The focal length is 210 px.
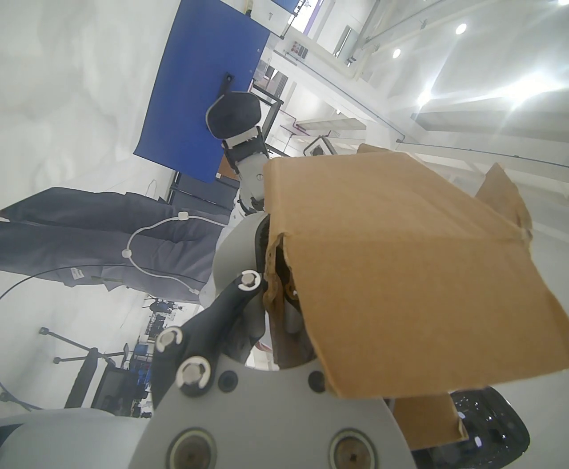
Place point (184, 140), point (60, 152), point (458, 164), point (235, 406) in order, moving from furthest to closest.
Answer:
point (458, 164) > point (184, 140) > point (60, 152) > point (235, 406)

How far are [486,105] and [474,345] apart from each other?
5.728 meters

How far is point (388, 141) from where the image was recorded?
18.400 ft

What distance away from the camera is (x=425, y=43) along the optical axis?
4.058m

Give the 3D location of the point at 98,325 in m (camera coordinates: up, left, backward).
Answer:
(-1.107, 2.170, -2.468)

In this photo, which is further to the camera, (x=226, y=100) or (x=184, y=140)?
(x=184, y=140)

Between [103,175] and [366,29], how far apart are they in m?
6.606

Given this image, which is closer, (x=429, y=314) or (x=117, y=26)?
(x=429, y=314)

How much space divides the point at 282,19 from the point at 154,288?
18.369ft

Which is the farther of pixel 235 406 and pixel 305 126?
pixel 305 126

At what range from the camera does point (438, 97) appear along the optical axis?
4.277 m

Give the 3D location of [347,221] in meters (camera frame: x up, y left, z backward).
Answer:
(0.005, -0.029, -0.086)

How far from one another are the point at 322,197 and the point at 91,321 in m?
3.168

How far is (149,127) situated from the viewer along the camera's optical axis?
49.5 centimetres

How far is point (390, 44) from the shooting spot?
4577mm

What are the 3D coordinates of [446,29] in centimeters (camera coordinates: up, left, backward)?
(395.2, -326.6, -361.4)

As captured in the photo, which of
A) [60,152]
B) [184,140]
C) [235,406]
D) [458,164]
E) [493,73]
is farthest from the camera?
[458,164]

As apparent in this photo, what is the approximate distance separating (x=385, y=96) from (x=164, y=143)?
21.141 ft

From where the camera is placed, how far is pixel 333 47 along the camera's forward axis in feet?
16.823

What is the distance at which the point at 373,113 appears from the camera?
17.226 feet

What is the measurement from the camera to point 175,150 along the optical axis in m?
0.536

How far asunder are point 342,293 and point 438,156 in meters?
5.756

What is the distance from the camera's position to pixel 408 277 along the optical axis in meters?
0.071
